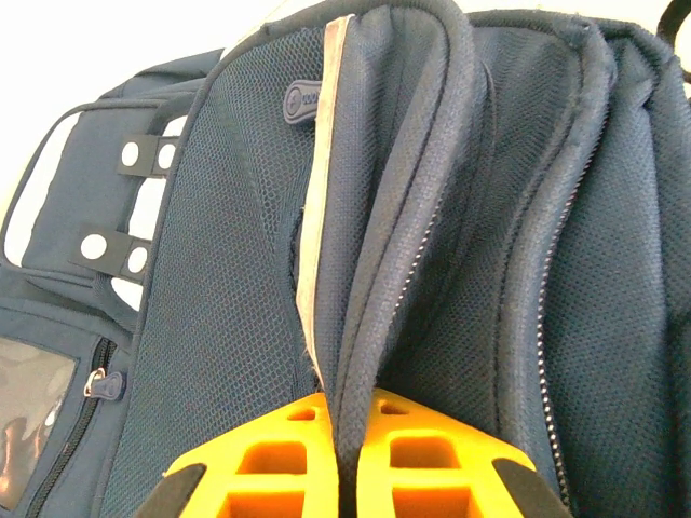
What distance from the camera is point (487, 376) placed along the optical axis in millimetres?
74

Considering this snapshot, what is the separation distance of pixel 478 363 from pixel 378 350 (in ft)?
0.07

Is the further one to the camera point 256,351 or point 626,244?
point 256,351

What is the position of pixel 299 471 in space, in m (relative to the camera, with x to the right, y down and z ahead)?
(-0.007, 0.037, 0.072)

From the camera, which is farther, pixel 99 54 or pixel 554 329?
pixel 99 54

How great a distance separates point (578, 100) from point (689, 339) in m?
0.04

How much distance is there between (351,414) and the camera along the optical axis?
0.07 m

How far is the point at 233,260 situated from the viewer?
0.11m

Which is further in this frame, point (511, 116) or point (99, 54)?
point (99, 54)

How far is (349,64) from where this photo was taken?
0.09 meters

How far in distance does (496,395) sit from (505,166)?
0.04 meters

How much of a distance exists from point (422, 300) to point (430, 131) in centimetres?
3.2

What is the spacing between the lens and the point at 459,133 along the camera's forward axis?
0.239 ft

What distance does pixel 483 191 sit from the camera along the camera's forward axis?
0.08m

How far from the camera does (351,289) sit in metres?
0.08

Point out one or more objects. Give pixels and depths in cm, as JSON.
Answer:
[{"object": "bag", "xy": [454, 216], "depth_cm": 8.3}]

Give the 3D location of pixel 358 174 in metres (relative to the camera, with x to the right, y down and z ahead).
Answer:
(0.004, -0.016, 0.084)

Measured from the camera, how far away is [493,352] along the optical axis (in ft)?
0.24
